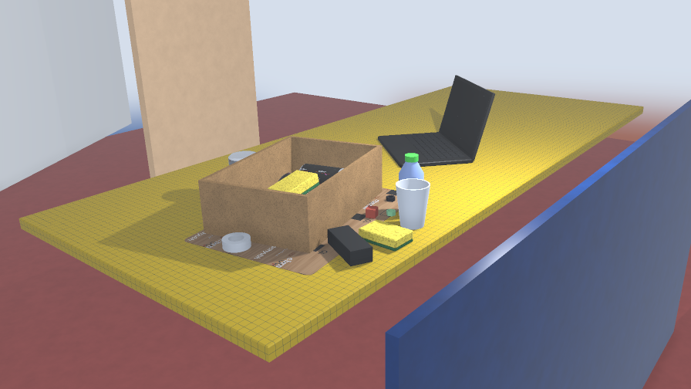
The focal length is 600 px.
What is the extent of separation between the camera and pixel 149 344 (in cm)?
252.2

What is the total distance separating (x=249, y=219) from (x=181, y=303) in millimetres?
258

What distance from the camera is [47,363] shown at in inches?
95.03

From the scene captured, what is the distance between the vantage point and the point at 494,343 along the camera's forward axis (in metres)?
0.949

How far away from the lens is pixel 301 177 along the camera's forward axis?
126.5 centimetres

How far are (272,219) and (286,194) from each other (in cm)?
6.8

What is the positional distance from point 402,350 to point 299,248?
0.516 metres

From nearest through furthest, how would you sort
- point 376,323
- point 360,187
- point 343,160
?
point 360,187 < point 343,160 < point 376,323

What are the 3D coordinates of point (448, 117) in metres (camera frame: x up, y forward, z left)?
(0.247, 1.939, -0.332)

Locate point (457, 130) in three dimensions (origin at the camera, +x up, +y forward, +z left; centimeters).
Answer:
(19.5, 184.6, -34.4)

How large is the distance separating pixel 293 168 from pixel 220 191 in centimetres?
38.0

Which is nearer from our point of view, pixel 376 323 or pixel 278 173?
pixel 278 173

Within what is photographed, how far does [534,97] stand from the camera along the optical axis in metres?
2.536

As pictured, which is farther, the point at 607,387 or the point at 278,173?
the point at 607,387

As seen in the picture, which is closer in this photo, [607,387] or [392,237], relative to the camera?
[392,237]

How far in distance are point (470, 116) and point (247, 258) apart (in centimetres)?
89.0

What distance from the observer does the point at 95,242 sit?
1269 mm

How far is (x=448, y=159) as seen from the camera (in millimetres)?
1716

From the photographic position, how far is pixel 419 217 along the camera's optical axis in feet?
4.206

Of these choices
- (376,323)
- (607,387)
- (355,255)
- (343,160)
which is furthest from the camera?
(376,323)

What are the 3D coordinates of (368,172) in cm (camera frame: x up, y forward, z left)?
(5.2, 141.6, -5.3)

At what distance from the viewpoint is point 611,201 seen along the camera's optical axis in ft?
4.314

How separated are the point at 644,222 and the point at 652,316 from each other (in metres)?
0.587
